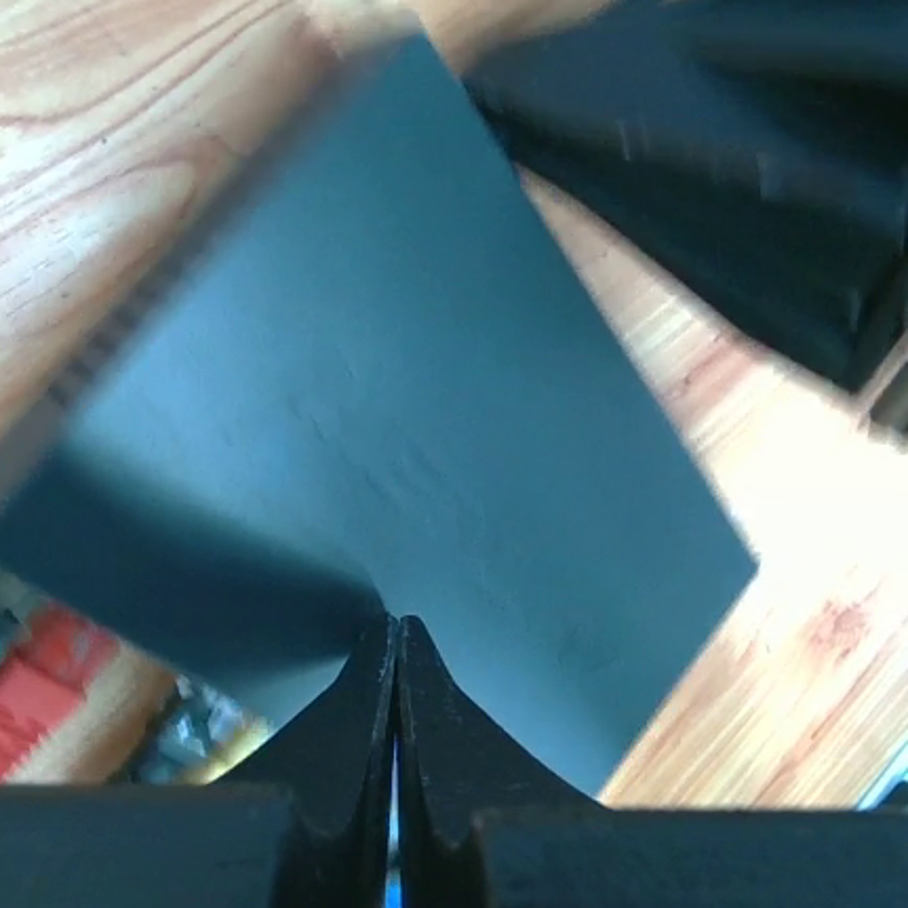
left or right the red plug = left
